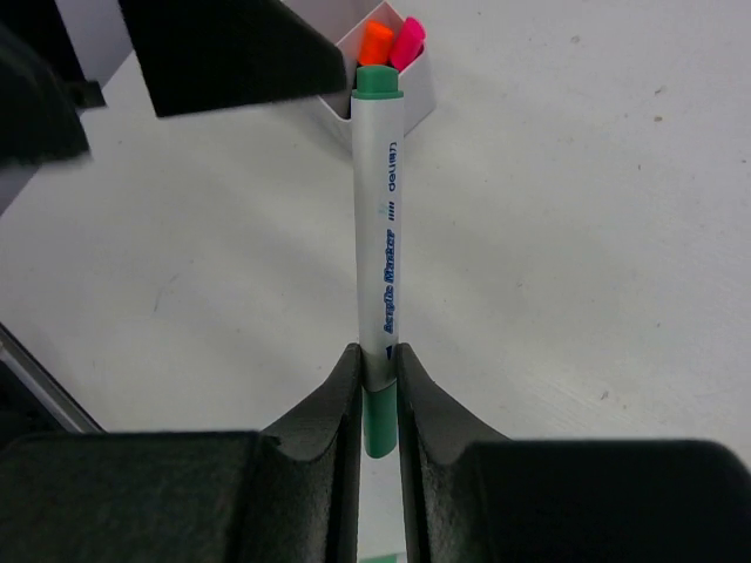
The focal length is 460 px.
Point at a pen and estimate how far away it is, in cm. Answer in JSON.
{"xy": [377, 99], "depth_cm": 10.5}
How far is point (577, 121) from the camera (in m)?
0.394
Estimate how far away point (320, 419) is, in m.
0.085
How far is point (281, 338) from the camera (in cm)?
40.3
